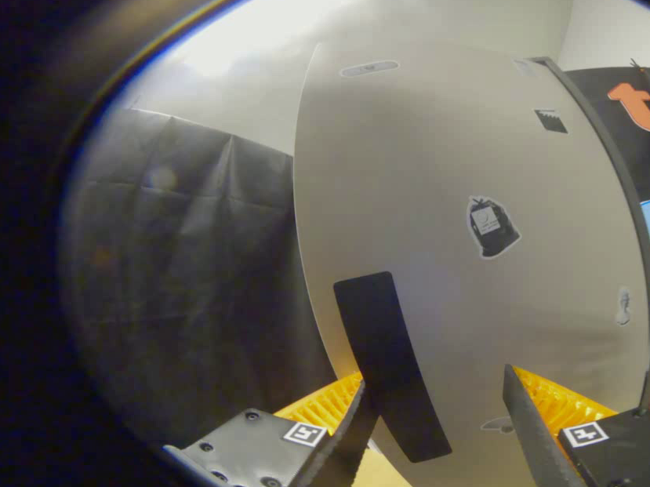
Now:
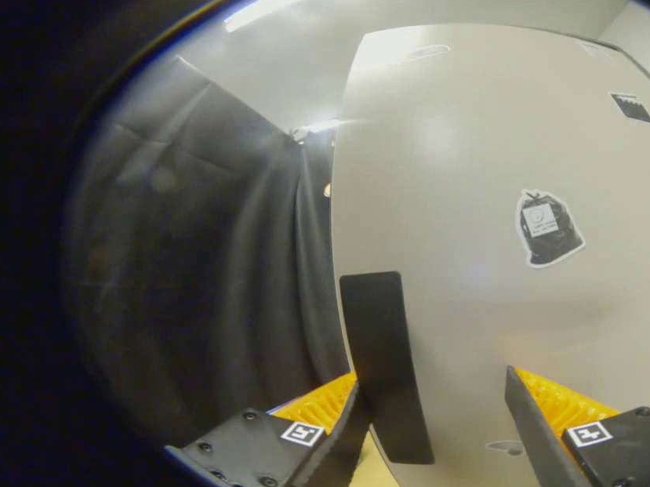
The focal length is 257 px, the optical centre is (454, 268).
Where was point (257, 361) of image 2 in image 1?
[322, 355]
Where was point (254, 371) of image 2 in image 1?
[320, 363]
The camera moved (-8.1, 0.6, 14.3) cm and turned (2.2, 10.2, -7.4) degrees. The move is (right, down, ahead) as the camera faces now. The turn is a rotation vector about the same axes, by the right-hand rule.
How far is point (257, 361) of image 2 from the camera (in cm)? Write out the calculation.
Match in image 1: (322, 355)
Lens distortion: too large to triangulate
Estimated depth: about 52.2 cm
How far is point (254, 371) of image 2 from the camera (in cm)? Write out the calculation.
Match in image 1: (320, 363)
Lens distortion: too large to triangulate
Estimated depth: about 49.9 cm
